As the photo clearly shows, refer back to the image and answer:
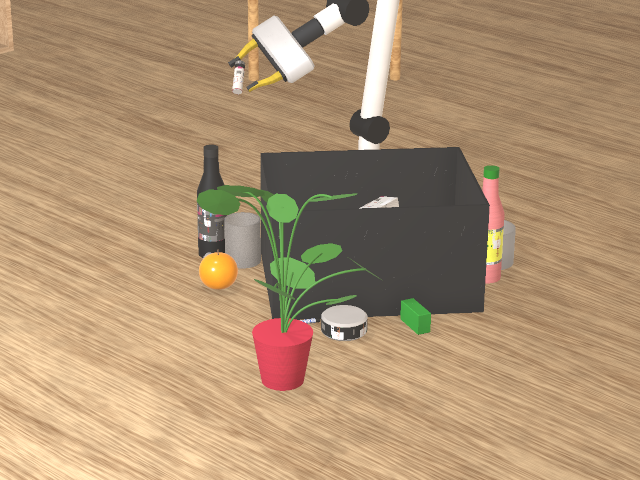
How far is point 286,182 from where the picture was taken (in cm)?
314.9

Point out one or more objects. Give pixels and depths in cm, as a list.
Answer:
- mug (243, 238): 312.2 cm
- bottle (207, 221): 315.2 cm

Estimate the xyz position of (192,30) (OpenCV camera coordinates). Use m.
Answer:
(-0.375, -0.616, 4.641)

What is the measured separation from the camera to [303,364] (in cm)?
269.3

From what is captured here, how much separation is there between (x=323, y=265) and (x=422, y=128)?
107.0 cm

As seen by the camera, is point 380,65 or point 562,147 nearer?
point 380,65

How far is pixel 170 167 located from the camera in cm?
364.3

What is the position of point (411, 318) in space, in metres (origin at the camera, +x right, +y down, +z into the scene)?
(0.169, 0.145, 2.905)

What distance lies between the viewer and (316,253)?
9.052 ft

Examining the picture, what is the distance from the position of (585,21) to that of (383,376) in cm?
230.7

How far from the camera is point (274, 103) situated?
13.307 feet

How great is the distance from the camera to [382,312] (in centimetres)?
295.8

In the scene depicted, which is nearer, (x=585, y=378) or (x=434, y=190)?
(x=585, y=378)

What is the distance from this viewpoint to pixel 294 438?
2560 mm

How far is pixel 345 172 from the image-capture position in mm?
3153

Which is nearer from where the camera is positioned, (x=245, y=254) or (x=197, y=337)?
(x=197, y=337)

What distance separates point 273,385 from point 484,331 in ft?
1.456

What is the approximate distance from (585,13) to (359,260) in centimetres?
219.5
